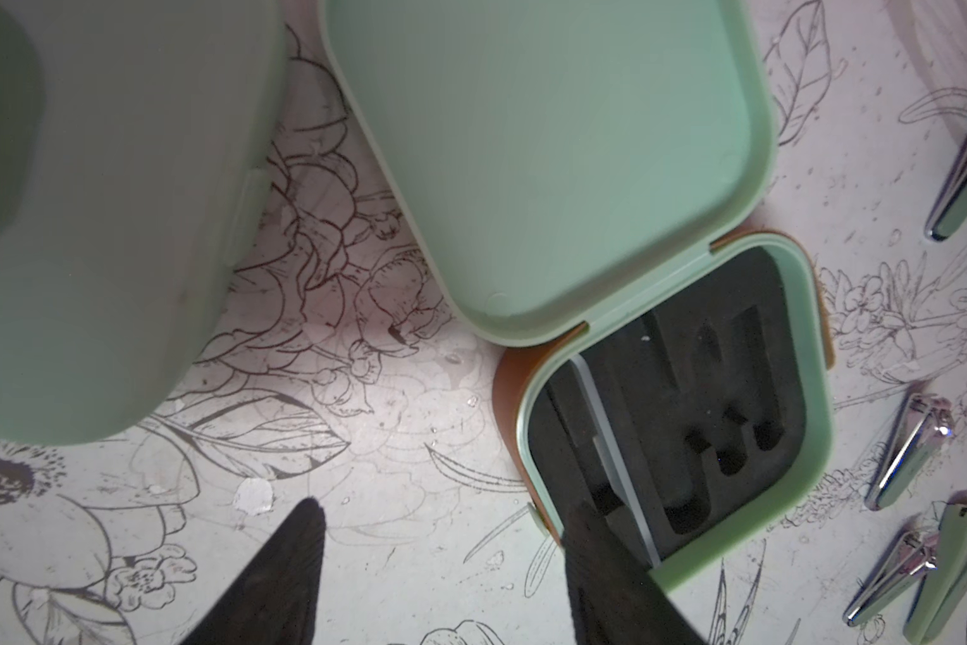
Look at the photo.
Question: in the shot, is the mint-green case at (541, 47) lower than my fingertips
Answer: No.

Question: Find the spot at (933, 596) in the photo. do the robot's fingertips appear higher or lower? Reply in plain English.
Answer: In the photo, the robot's fingertips appear higher than the spot at (933, 596).

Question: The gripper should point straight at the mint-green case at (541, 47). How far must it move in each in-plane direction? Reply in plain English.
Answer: Shift it 26 mm to the right and 90 mm up.

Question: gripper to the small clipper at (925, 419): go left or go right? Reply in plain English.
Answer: Easy: right.

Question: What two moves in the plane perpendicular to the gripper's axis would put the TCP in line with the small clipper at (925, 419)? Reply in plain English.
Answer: In the gripper's frame, pointing the fingers straight at the small clipper at (925, 419) calls for a shift of 209 mm to the right and 45 mm down.

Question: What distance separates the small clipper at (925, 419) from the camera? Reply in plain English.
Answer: Maybe 185 mm.

